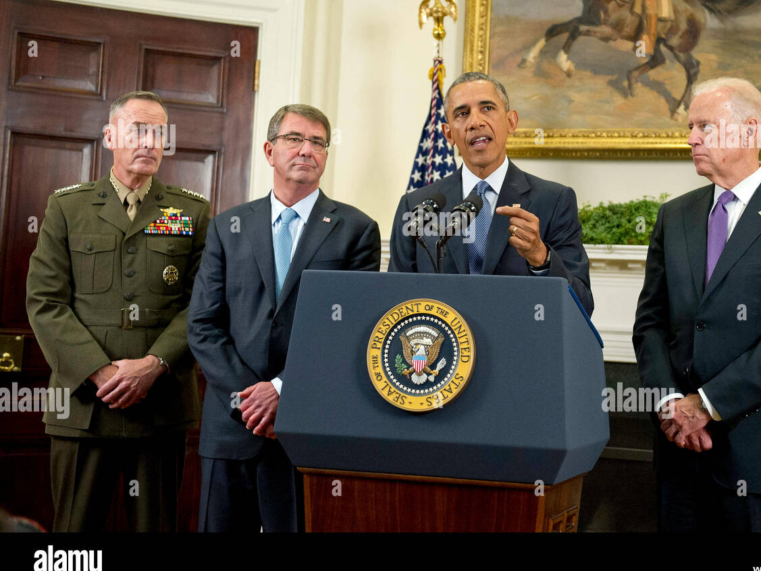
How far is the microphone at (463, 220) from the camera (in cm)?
184.5
